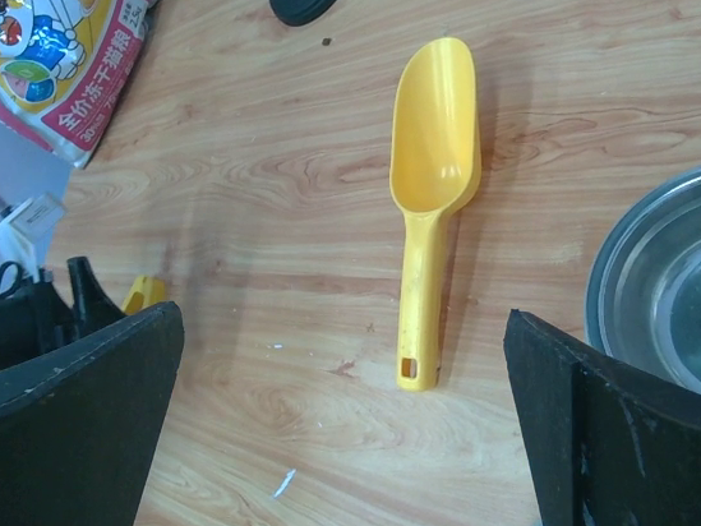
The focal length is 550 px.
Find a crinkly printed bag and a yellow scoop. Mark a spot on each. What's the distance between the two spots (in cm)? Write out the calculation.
Crinkly printed bag: pixel (5, 24), depth ≈ 63.7 cm
Yellow scoop: pixel (434, 129), depth ≈ 37.1 cm
Difference across the image ≈ 50.3 cm
Depth difference = 63.7 - 37.1 = 26.6 cm
Straight-line distance = sqrt(difference across the image^2 + depth difference^2) = sqrt(50.3^2 + 26.6^2) = 56.9 cm
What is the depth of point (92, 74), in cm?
70.5
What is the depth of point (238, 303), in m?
0.499
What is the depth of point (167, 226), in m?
0.608
